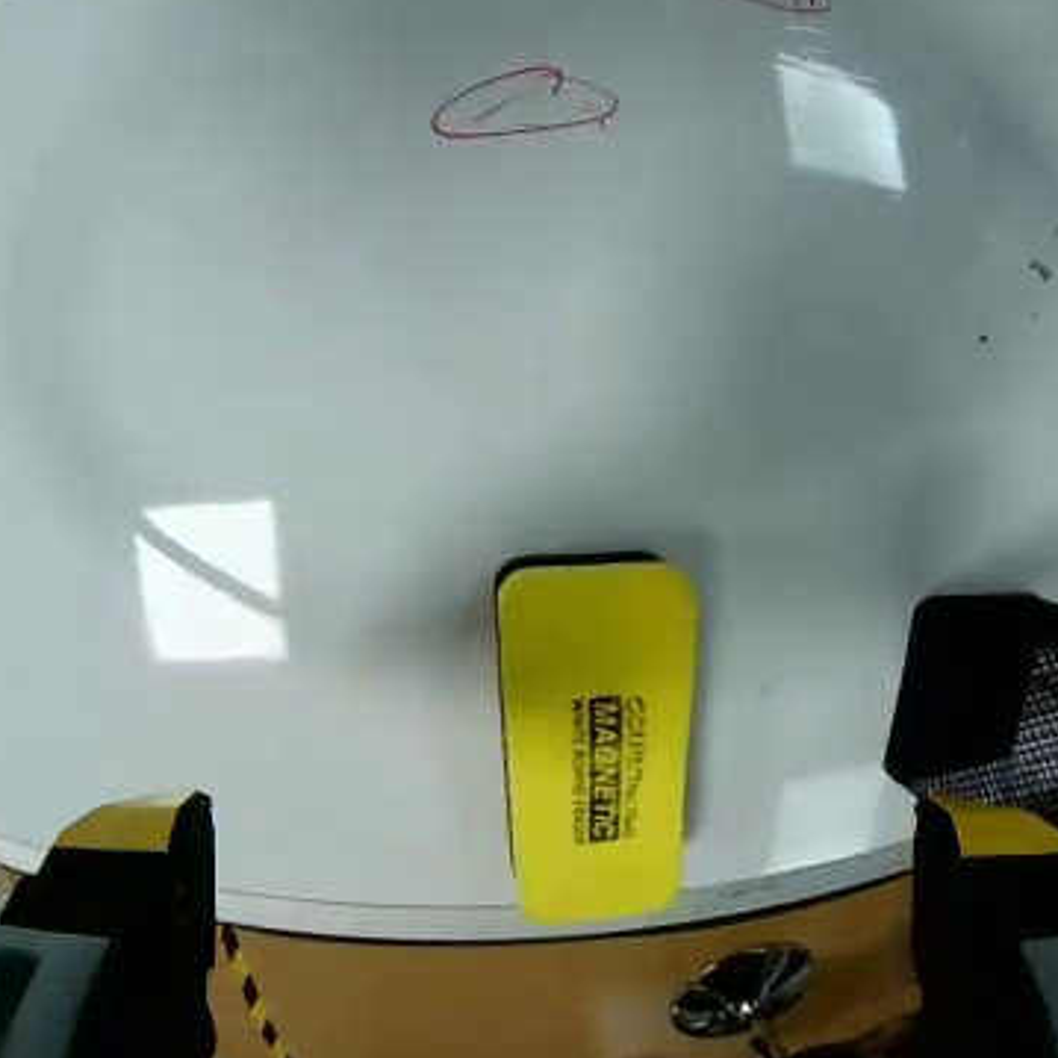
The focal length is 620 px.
Looking at the yellow eraser at x=596, y=635, how wide is it? -> Something like 0.048 m.
